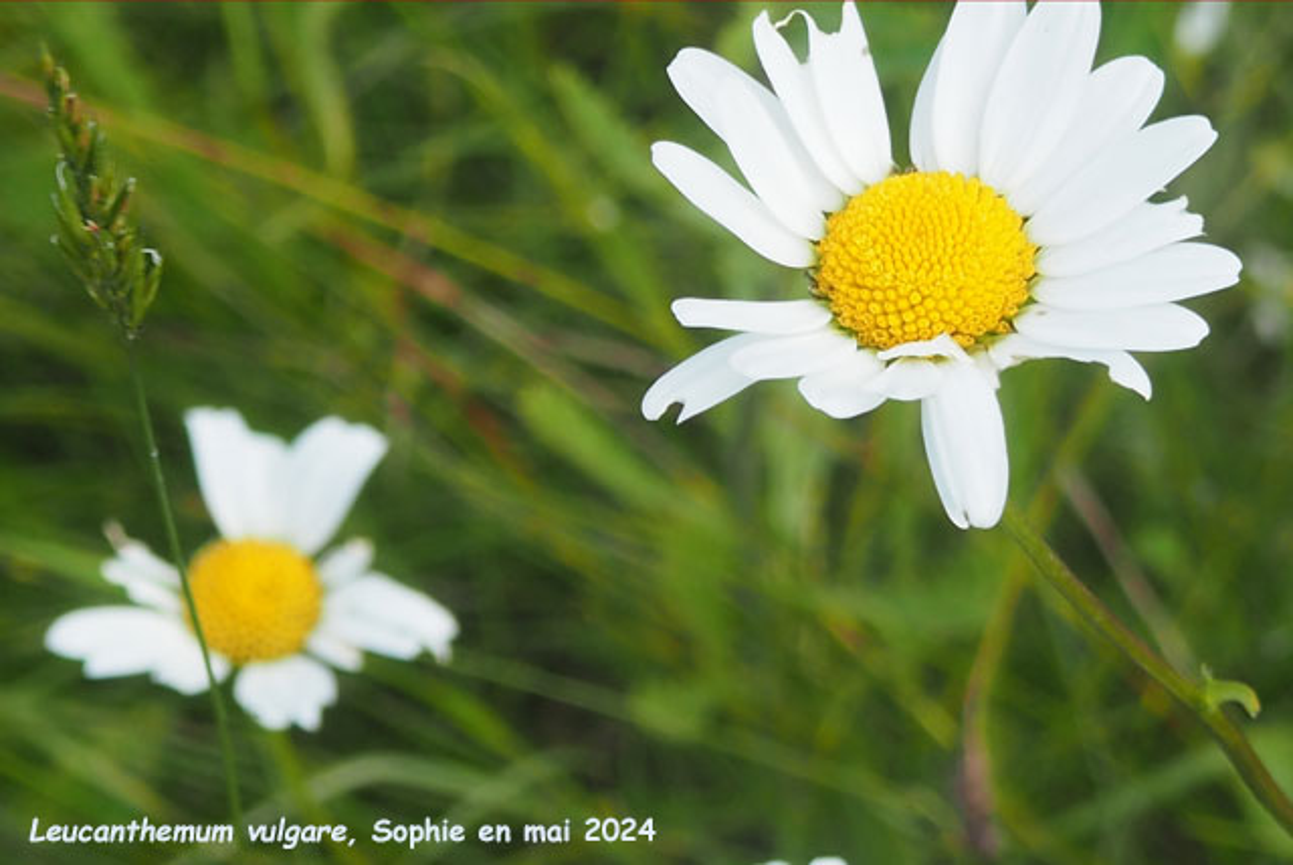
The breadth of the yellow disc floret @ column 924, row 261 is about 2 cm.
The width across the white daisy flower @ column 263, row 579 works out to 4 cm.
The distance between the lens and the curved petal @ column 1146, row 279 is 18 cm.
